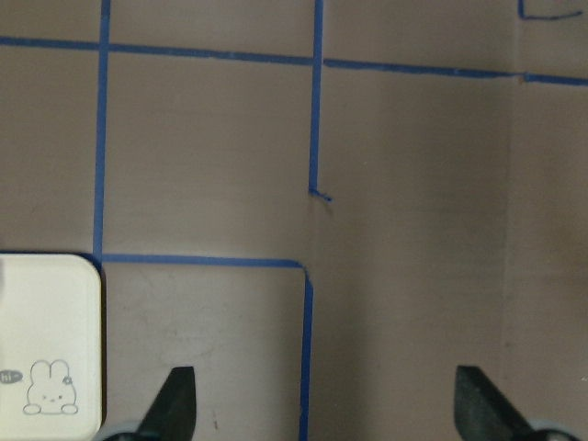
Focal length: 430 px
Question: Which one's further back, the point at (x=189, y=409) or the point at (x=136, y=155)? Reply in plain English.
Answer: For the point at (x=189, y=409) versus the point at (x=136, y=155), the deeper object is the point at (x=136, y=155).

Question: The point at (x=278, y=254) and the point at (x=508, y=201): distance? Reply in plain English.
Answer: As the crow flies, the point at (x=278, y=254) to the point at (x=508, y=201) is 11.3 inches.

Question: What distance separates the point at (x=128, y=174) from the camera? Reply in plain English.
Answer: From the viewpoint of this photo, the point at (x=128, y=174) is 19.0 inches away.

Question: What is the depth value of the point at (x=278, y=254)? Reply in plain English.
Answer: In camera coordinates, the point at (x=278, y=254) has a depth of 19.6 inches.

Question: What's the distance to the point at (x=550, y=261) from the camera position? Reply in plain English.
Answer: The estimated depth of the point at (x=550, y=261) from the camera is 20.7 inches.

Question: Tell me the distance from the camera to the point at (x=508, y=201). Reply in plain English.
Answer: The scene depth at the point at (x=508, y=201) is 20.4 inches.

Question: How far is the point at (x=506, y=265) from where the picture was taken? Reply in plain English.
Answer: The camera is separated from the point at (x=506, y=265) by 20.5 inches.

